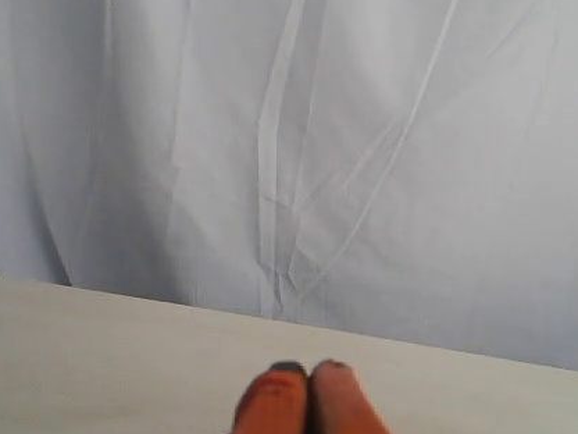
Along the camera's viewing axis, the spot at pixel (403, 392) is 22.7 in out.
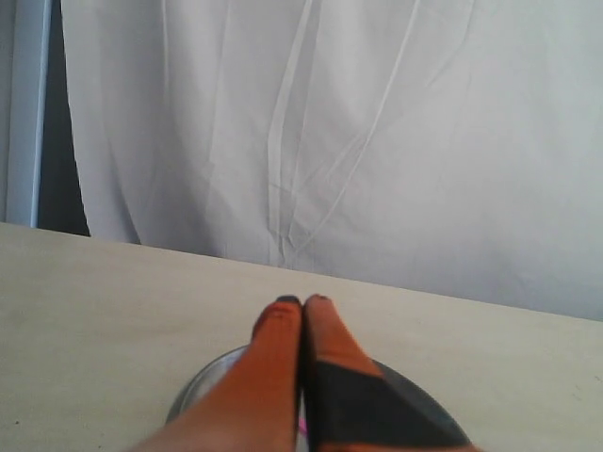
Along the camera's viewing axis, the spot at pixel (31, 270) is 19.7 in out.
